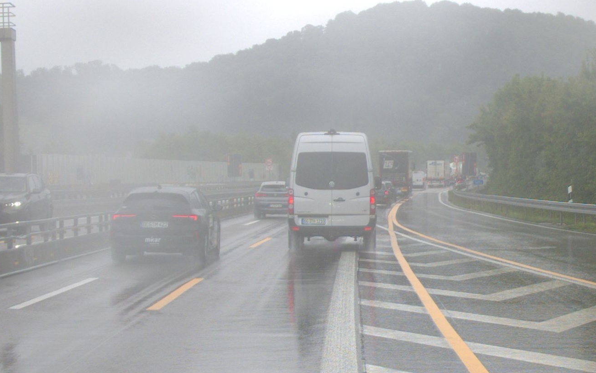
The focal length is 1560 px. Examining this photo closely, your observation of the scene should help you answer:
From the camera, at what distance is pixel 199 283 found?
76.1ft

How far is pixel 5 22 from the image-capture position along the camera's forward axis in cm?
6414

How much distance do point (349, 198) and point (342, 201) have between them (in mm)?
172

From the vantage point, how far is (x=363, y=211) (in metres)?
33.7

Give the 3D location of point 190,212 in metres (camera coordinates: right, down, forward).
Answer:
(-1.94, 0.47, 28.30)

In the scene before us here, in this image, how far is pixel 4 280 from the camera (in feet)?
77.8

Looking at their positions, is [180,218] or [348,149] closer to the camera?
[180,218]

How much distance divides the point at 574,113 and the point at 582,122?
62.1 inches

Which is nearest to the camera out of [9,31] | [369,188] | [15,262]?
[15,262]

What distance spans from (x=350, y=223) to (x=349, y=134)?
192 centimetres

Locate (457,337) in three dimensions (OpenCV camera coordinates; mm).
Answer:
(1574, 1480, 15404)

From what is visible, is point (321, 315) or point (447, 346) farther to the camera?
point (321, 315)

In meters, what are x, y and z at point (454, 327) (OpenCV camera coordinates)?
(1.66, 1.48, 16.55)

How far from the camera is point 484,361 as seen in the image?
1328cm

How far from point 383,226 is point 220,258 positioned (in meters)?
5.09

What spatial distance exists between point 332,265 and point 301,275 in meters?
0.70

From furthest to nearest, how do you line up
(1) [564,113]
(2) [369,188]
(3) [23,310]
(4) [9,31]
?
1. (1) [564,113]
2. (4) [9,31]
3. (2) [369,188]
4. (3) [23,310]

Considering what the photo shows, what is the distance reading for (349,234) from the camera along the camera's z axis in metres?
33.6

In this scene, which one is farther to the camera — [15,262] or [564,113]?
[564,113]

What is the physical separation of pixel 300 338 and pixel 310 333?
0.24 m

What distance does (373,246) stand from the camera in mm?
33735

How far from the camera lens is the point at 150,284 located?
28251 mm

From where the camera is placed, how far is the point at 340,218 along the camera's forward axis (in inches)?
1323
